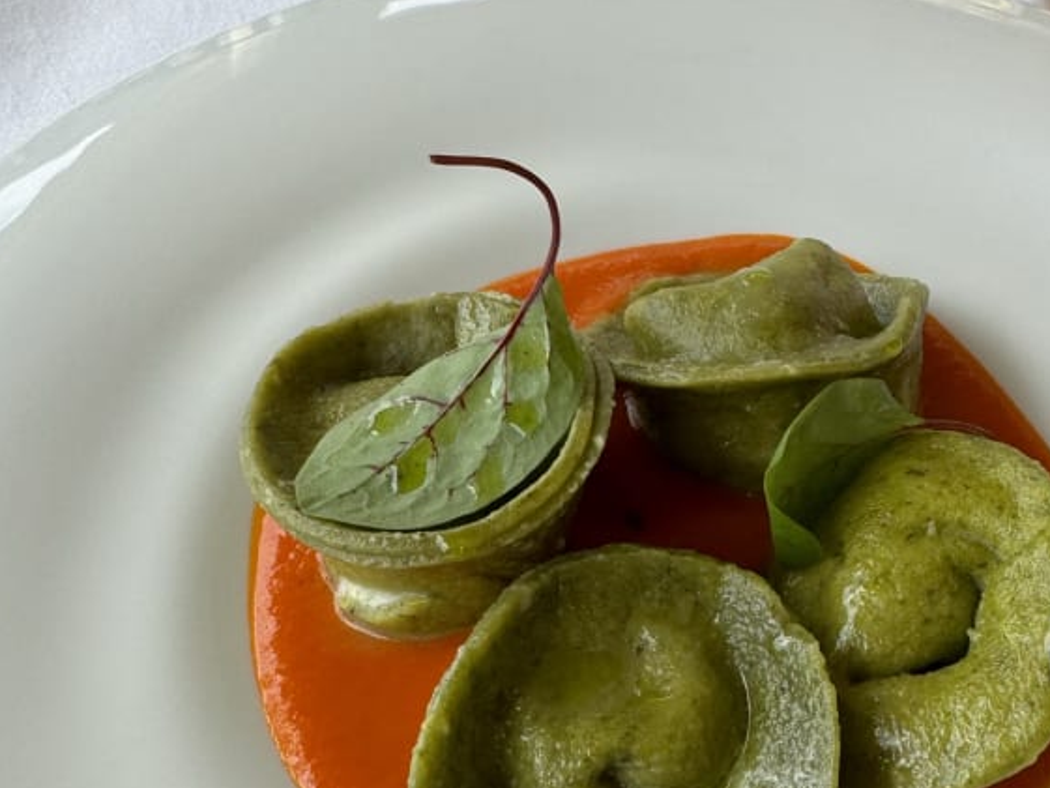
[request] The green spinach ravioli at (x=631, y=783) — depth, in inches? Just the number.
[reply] 10.8
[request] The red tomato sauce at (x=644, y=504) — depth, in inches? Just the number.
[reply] 12.3
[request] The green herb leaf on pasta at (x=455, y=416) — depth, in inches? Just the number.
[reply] 11.0
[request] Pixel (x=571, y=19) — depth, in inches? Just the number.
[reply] 13.3
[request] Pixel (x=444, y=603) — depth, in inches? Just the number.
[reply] 11.5
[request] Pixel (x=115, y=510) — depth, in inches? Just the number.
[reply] 11.8
